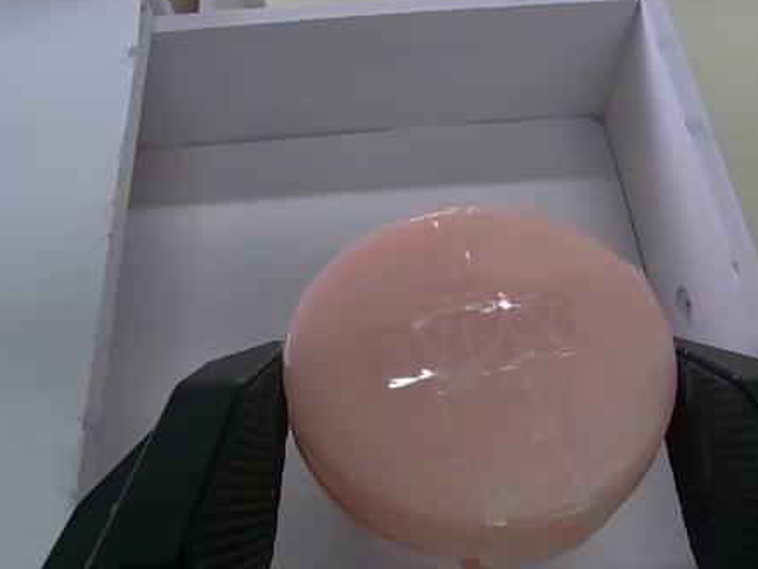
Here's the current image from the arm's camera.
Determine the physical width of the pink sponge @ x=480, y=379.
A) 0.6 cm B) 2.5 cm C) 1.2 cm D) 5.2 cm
D)
